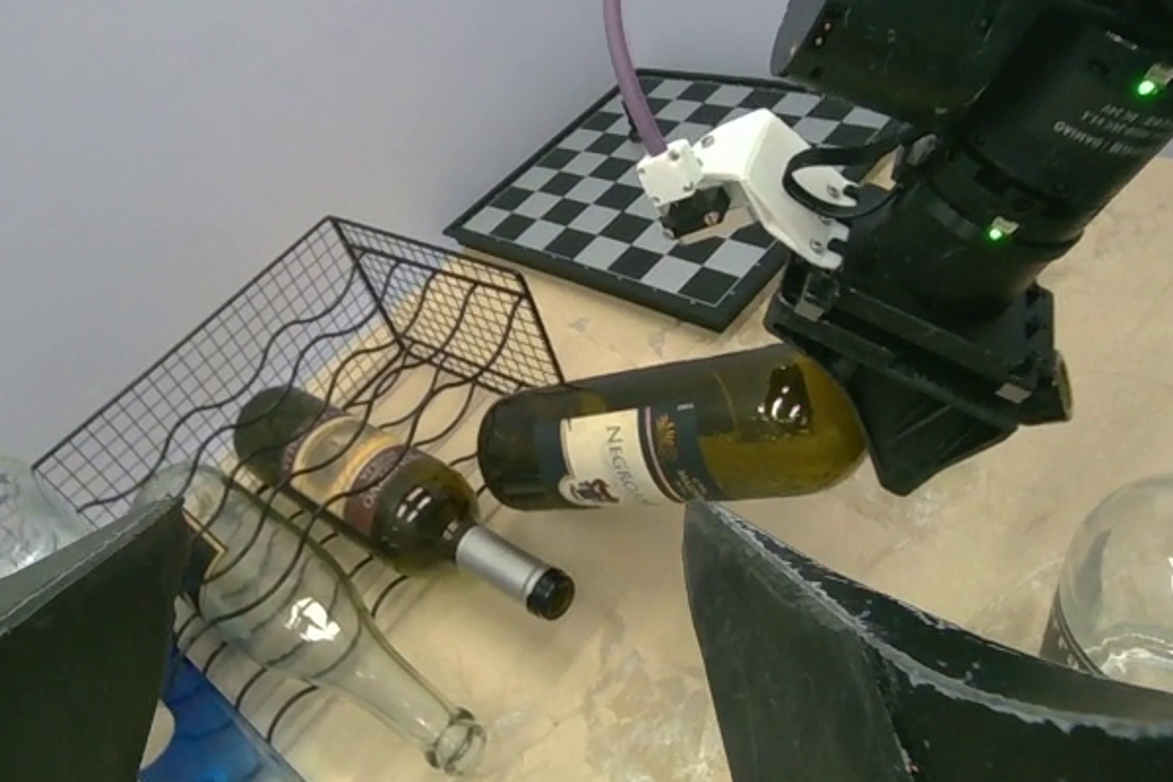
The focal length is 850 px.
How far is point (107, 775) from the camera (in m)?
0.115
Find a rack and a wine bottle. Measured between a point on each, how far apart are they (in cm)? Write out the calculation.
Rack: at (382, 323), depth ≈ 77.8 cm
Wine bottle: at (727, 427), depth ≈ 39.8 cm
Difference across the image ≈ 22.0 cm
Depth difference = 77.8 − 39.8 = 38.0 cm
Distance = √(difference across the image² + depth difference²) = √(22.0² + 38.0²) = 43.9 cm
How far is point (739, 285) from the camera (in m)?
0.641
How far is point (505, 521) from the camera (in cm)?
57.6
